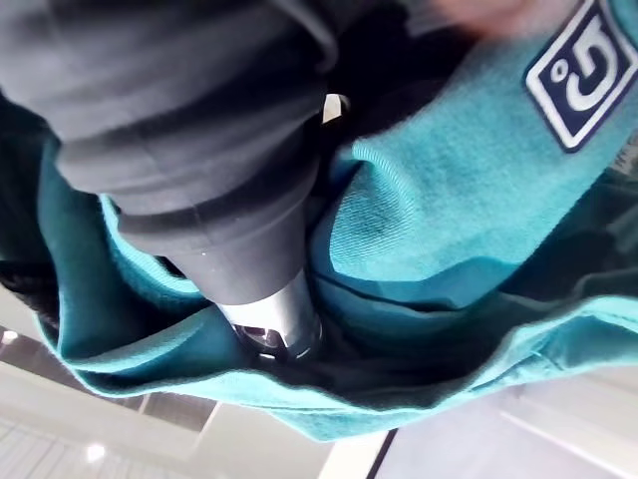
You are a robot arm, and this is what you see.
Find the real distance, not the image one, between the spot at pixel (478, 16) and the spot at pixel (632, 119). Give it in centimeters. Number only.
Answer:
3.8
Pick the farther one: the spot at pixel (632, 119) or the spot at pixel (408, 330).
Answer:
spot at pixel (408, 330)
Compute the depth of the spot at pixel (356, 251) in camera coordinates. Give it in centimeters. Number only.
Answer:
7.4
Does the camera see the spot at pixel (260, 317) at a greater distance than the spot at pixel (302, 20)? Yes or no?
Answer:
Yes
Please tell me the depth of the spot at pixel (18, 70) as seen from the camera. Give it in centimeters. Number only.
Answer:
3.8
